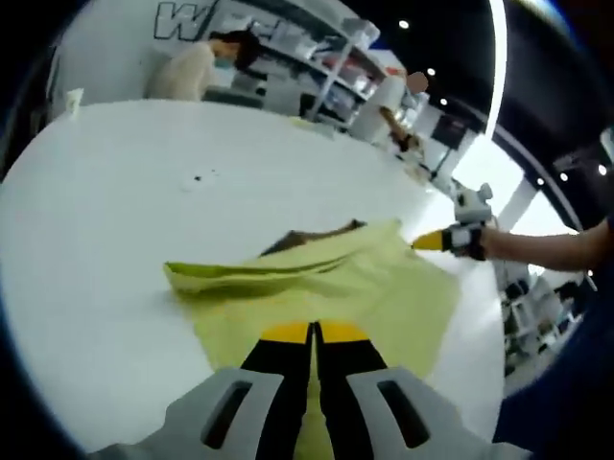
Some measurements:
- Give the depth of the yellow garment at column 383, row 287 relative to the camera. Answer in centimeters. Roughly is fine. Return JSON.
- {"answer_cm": 23}
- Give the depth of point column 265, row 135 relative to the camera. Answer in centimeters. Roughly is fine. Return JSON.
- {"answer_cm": 51}
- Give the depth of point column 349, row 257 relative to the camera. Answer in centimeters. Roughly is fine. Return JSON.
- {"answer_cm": 24}
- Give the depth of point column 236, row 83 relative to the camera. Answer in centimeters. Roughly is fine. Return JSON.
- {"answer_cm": 185}
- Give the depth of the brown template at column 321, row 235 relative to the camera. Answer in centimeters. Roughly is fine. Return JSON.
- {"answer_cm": 26}
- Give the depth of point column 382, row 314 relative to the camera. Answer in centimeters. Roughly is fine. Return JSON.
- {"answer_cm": 19}
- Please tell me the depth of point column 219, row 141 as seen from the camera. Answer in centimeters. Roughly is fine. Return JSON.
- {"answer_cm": 36}
